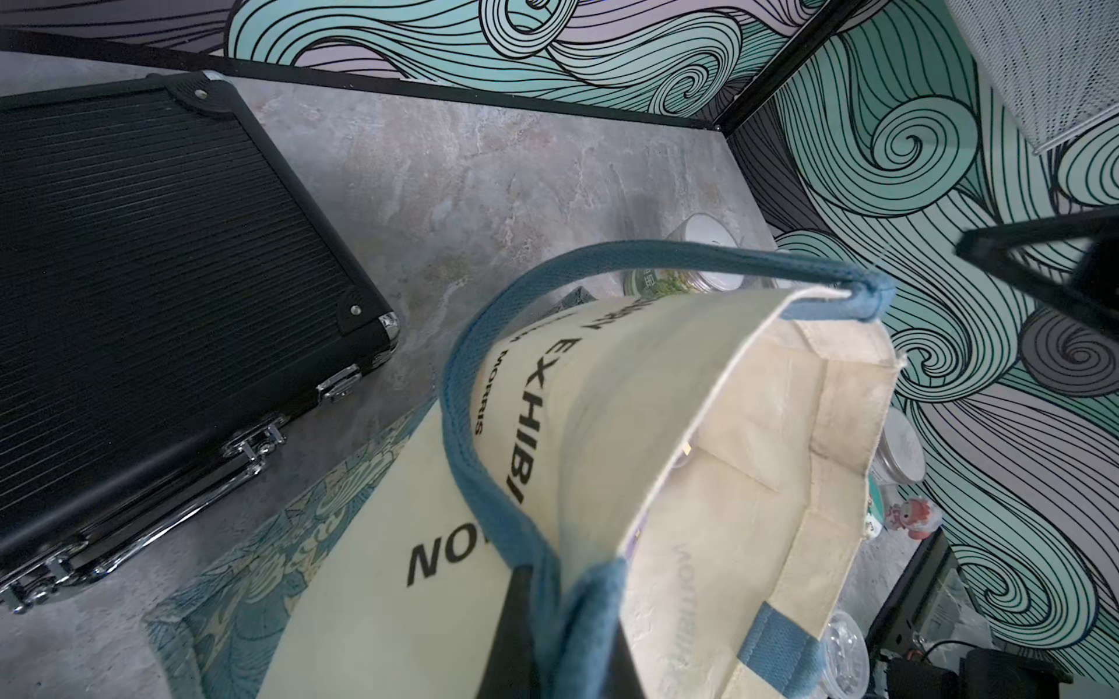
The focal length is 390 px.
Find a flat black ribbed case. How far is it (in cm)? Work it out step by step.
Position in the image: (151, 273)
Edges: (200, 73), (200, 512)
Span in pixels = 512 - 73 = 439 px
Physical span ≈ 25.5 cm
Distance = focal length · physical span / span in pixels = 390 · 25.5 / 439 = 22.7 cm
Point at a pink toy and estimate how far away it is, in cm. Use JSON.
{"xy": [911, 514], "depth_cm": 54.0}
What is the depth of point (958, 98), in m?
0.523
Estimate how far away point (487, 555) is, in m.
0.111
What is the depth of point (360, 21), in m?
0.371
